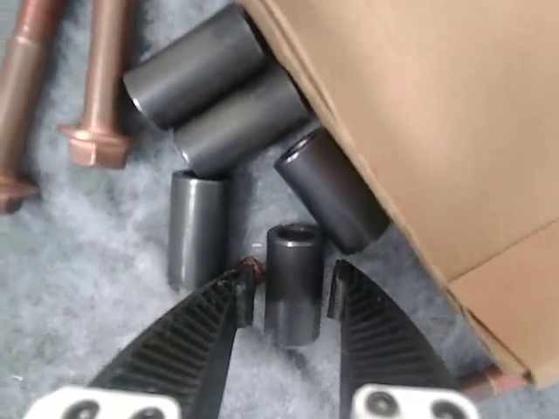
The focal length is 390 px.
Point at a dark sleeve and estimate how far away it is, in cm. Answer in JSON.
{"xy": [294, 283], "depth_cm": 11.4}
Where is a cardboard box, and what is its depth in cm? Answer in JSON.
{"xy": [419, 131], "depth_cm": 12.2}
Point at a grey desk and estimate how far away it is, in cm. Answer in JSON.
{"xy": [52, 289], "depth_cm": 12.8}
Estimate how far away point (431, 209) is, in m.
0.126
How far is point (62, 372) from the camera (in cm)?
13.3
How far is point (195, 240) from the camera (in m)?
0.113
